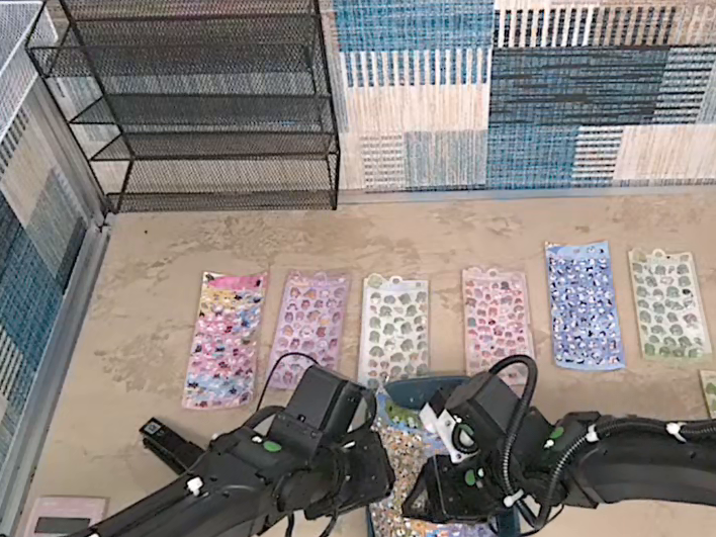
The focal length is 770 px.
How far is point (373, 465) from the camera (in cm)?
78.7
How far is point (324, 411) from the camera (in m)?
0.687
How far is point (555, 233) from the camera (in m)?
1.190
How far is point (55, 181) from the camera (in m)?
1.156
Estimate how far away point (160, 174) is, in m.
1.206
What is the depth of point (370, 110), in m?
1.148
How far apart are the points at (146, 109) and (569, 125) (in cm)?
63.3
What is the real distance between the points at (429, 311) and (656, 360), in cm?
31.8
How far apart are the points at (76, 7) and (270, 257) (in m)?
0.418
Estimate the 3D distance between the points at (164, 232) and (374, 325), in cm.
38.7
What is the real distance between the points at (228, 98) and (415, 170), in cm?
30.8
